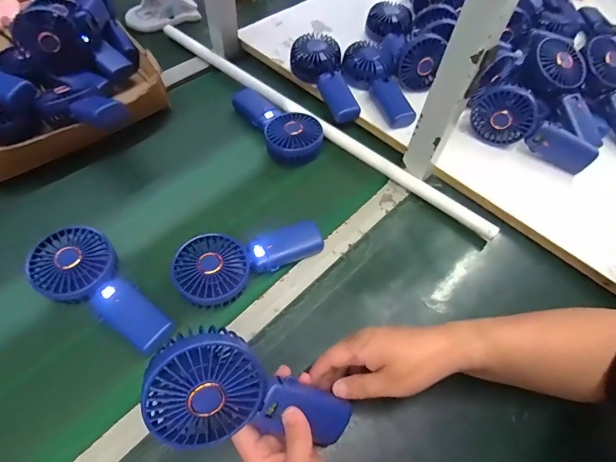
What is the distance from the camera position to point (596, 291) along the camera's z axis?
48.9 cm

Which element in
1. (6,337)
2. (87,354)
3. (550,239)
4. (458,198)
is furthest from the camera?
(87,354)

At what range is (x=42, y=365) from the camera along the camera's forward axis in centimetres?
72.9

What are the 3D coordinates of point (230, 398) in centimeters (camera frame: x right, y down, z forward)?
(-5.9, 12.7, 28.6)

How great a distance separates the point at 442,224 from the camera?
1.737 ft

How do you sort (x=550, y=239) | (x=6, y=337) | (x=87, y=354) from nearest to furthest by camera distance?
(x=550, y=239) → (x=6, y=337) → (x=87, y=354)

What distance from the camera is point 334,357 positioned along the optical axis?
353 millimetres

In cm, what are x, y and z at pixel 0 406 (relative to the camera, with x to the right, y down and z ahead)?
(-55.9, 31.9, 68.4)

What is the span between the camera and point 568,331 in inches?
14.26

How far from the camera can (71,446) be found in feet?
2.503

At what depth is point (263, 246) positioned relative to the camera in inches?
18.18

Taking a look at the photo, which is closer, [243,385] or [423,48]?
[243,385]

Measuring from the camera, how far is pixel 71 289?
412mm

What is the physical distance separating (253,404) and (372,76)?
52.8 centimetres

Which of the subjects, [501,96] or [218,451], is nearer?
[218,451]

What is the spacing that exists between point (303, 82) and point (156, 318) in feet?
1.493

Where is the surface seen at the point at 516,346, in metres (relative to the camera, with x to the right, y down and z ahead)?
(0.191, 0.106, 0.344)

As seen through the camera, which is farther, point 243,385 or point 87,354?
point 87,354

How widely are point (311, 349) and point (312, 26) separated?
0.621 metres

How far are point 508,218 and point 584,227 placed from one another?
9.8cm

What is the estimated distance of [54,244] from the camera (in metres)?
0.435

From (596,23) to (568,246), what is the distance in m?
0.583
